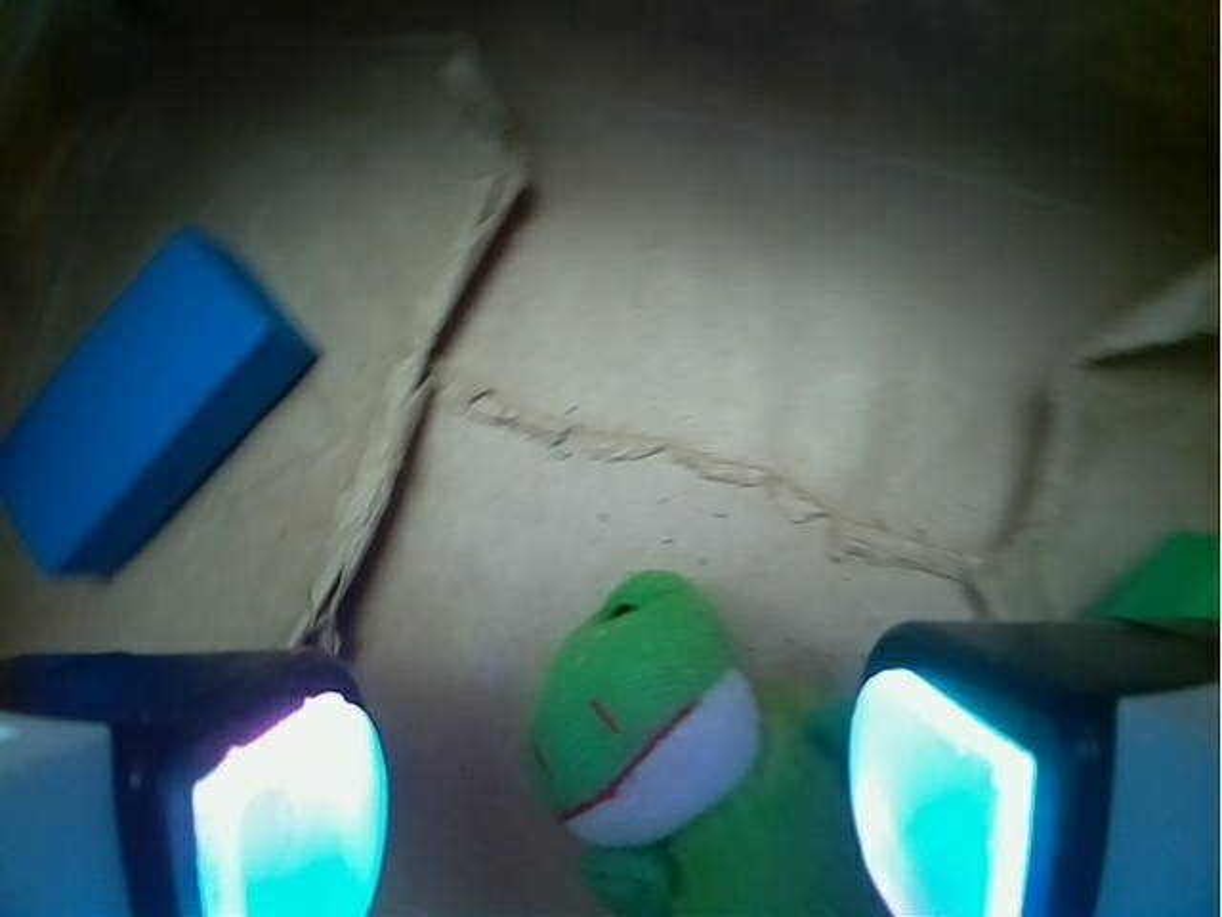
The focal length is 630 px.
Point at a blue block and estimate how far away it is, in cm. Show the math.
Location: (193, 354)
Opposite edges: (73, 353), (206, 477)
Apparent size = sqrt((206 - 73)^2 + (477 - 353)^2) = 182 px
Physical size: about 3.4 cm
Distance = focal length * physical size / apparent size = 630 * 3.4 / 182 = 11.8 cm
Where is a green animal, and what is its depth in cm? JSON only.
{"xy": [701, 788], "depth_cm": 7.9}
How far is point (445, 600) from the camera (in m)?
0.108
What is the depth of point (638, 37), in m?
0.113
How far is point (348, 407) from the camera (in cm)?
11.5
